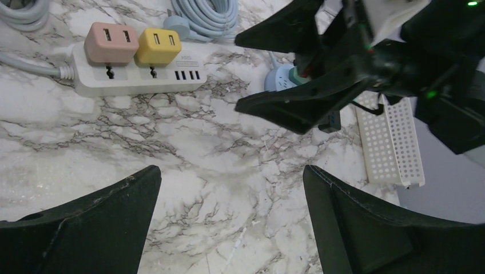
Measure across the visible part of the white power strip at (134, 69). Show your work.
Physical size ≈ 15.6 cm
Opposite edges: (74, 69), (204, 69)
Size in the image = 204 - 74 = 130 px
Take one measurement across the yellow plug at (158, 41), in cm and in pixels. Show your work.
Physical size ≈ 4.1 cm
Opposite edges: (158, 28), (158, 65)
Size in the image = 65 - 28 = 37 px
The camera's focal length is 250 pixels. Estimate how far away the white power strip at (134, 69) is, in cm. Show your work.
Depth = focal length · physical size / size in the image = 250 · 15.6 / 130 = 30.0 cm
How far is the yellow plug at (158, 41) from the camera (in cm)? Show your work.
Depth = focal length · physical size / size in the image = 250 · 4.1 / 37 = 27.7 cm
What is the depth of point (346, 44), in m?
0.22
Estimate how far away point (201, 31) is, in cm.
38.0
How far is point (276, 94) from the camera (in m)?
0.23
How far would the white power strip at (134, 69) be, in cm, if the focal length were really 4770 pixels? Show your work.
Depth = focal length · physical size / size in the image = 4770 · 15.6 / 130 = 572.4 cm
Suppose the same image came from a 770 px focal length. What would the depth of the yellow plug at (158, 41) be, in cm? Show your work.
Depth = focal length · physical size / size in the image = 770 · 4.1 / 37 = 85.3 cm
